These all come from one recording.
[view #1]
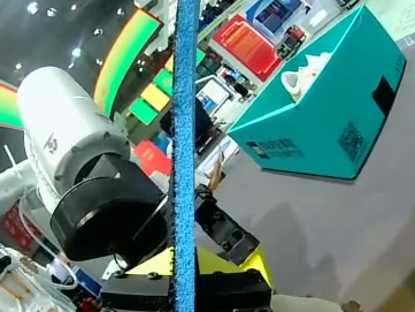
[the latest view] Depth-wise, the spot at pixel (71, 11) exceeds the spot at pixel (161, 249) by 4.72 m.
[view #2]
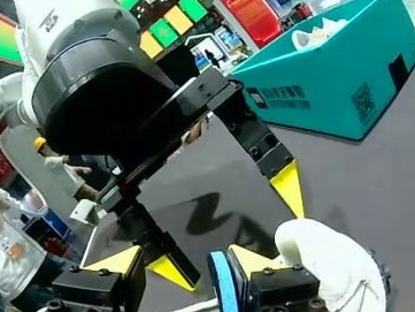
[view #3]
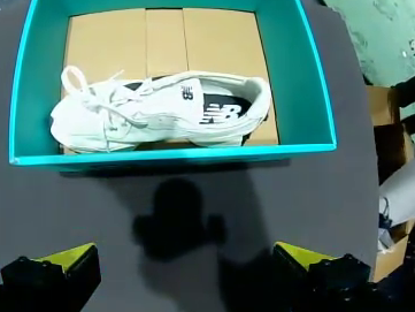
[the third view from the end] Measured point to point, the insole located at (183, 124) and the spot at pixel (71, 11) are 7.12 m apart.
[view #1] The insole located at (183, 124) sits 0.07 m from the camera.
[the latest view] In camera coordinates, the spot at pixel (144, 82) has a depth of 0.27 m.
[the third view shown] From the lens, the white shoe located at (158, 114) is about 0.25 m away.
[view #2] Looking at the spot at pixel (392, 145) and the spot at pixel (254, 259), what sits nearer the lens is the spot at pixel (254, 259).
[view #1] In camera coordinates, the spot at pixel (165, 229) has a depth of 0.20 m.
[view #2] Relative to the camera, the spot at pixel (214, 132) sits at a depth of 0.80 m.
